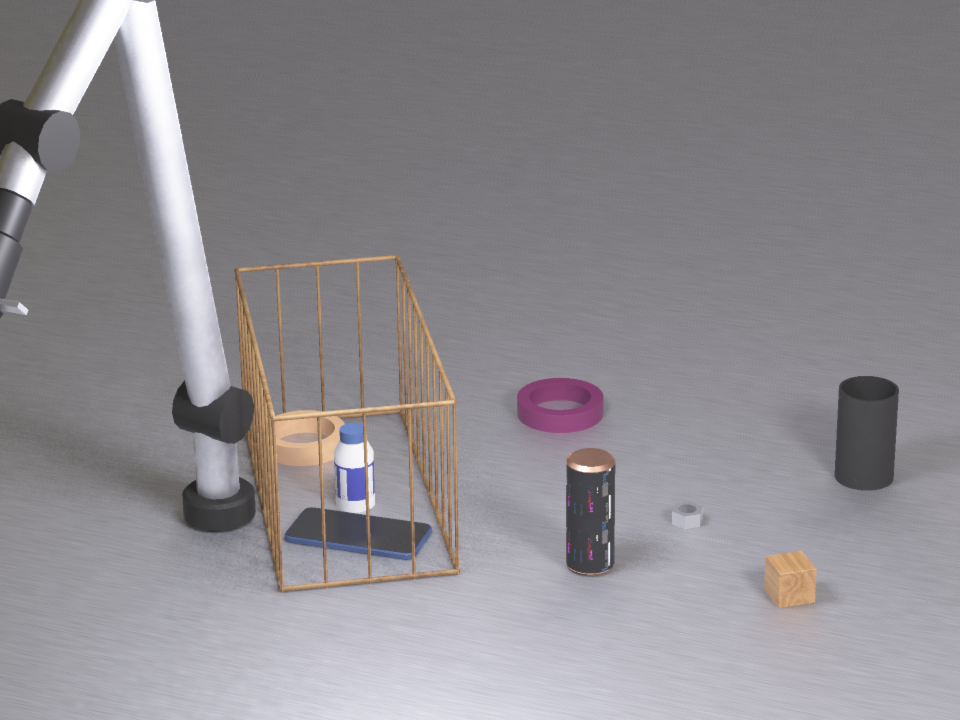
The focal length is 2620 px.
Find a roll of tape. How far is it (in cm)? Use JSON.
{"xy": [560, 417], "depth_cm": 317.1}
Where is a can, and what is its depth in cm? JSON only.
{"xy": [590, 511], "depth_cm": 282.6}
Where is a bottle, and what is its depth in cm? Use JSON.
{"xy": [353, 470], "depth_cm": 298.0}
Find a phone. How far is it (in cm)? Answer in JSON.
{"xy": [354, 533], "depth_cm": 294.1}
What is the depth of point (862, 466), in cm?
302.3
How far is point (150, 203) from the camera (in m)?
2.777
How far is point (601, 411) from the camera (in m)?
3.207
